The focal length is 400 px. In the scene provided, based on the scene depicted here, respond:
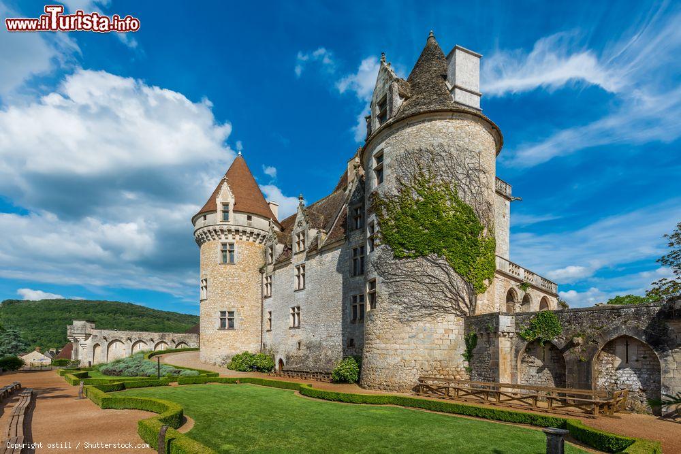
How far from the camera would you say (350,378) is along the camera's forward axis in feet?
72.2

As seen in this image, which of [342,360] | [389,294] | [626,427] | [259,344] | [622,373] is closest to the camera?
[626,427]

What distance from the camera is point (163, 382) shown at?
22.6 m

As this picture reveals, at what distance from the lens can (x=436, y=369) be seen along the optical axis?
691 inches

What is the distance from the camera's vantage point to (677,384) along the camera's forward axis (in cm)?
1223

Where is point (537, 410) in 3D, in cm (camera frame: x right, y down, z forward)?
(634, 589, 1301)

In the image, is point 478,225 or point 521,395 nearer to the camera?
point 521,395

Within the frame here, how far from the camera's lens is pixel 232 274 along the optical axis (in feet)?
113

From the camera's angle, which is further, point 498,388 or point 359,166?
point 359,166

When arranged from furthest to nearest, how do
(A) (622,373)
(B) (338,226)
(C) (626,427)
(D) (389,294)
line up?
1. (B) (338,226)
2. (D) (389,294)
3. (A) (622,373)
4. (C) (626,427)

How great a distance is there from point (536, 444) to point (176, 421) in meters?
9.55

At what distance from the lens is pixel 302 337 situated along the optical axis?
28.2m

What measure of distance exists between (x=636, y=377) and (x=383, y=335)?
9597 millimetres

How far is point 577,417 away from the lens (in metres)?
12.1

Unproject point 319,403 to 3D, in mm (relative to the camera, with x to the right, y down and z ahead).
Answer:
(-851, 6996, 16047)

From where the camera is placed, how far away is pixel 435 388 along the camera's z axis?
16.7 metres

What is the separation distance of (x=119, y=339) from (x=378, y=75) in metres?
40.4

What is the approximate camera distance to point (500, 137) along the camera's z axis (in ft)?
69.9

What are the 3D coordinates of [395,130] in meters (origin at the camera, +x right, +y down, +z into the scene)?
(2.80, -4.94, 20.66)

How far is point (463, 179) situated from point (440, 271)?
15.0 feet

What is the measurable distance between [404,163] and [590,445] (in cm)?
1359

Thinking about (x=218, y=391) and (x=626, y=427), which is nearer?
(x=626, y=427)

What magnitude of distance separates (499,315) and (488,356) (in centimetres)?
181
